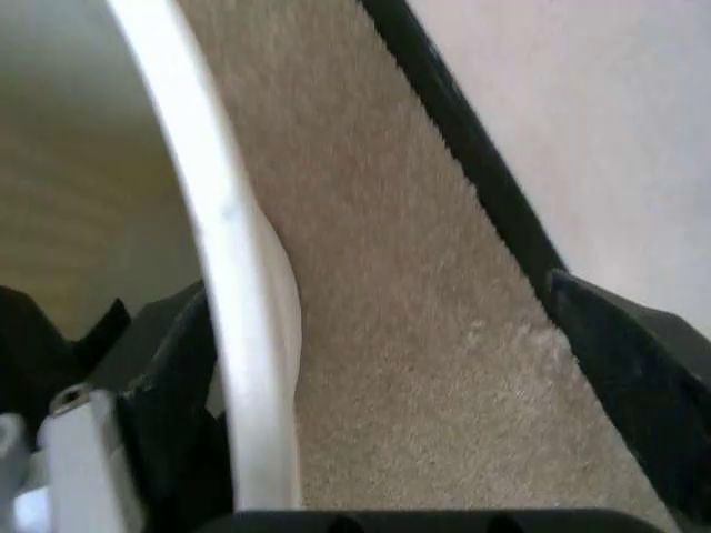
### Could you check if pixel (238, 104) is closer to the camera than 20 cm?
no

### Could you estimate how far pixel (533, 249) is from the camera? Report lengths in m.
0.302 m

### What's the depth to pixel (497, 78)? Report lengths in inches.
9.8 in

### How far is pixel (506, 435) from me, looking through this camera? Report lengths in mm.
331 mm

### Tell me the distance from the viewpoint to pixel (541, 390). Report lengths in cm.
33.1 cm

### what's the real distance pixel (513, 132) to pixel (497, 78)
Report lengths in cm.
3.2 cm

